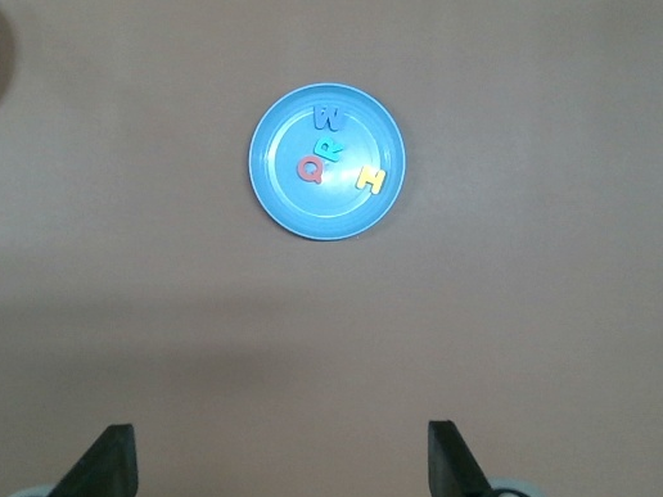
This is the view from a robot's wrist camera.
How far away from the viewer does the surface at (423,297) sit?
0.658m
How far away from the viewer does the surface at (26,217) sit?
0.652m
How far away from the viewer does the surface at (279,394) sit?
0.661m
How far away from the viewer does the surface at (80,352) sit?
0.658m
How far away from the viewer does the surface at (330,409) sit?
0.662m
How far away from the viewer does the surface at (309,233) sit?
0.636m
